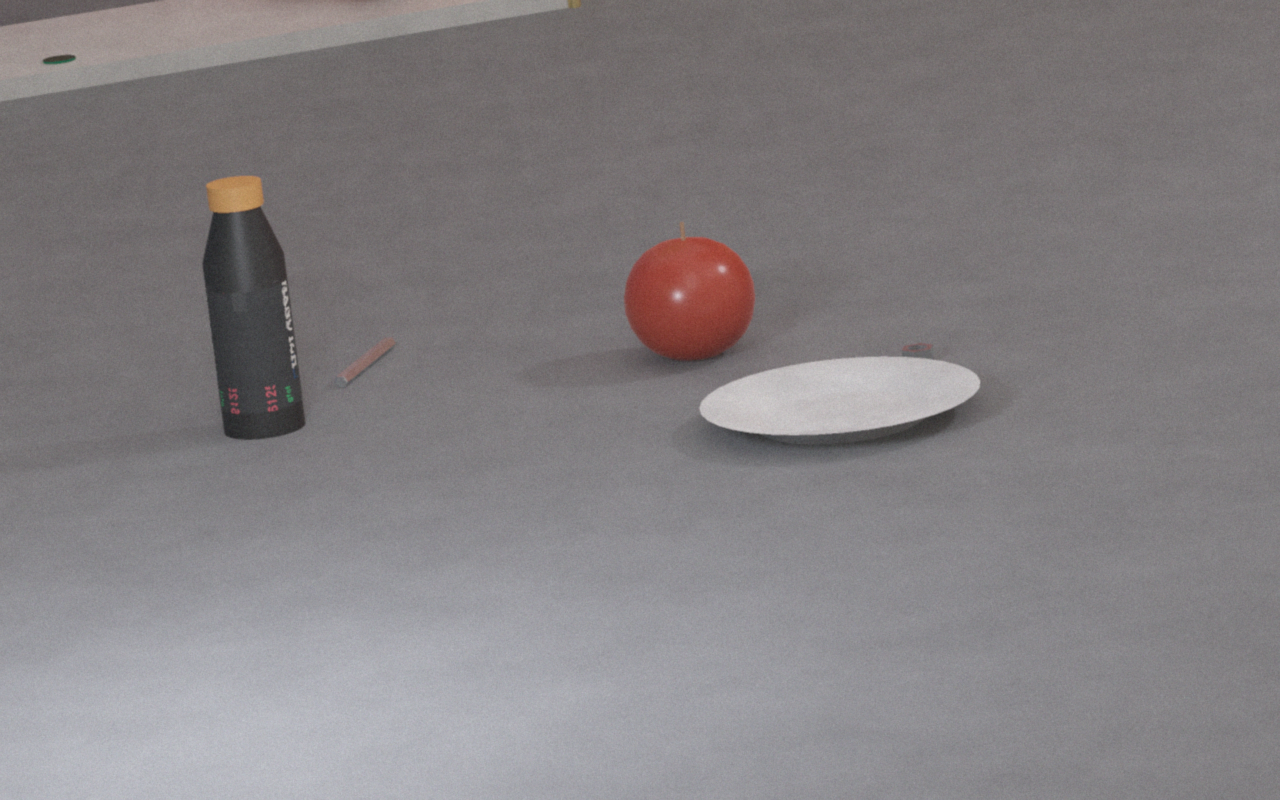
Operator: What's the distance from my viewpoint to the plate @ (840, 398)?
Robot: Its depth is about 2.80 m.
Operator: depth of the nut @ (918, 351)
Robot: It's about 2.86 m away.
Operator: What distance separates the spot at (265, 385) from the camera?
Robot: Its depth is about 2.85 m.
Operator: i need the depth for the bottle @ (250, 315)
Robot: About 2.84 m.
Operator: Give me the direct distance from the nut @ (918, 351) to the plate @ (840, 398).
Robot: Roughly 0.08 m in a straight line.
